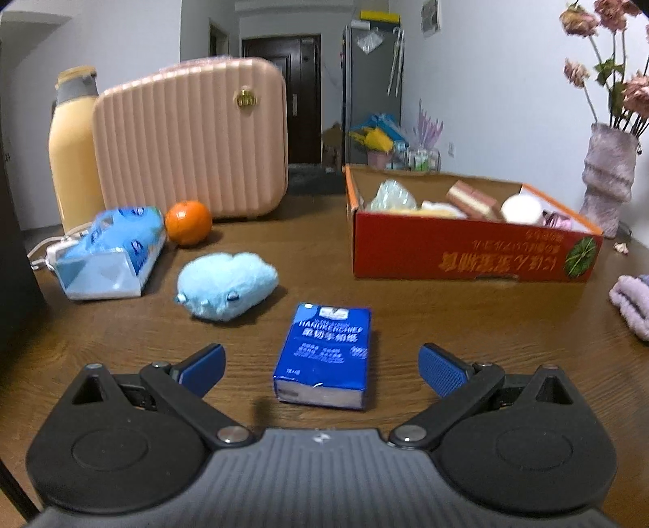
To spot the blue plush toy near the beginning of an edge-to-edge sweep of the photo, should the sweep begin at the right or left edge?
Left
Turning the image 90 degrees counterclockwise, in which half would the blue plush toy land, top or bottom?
Bottom
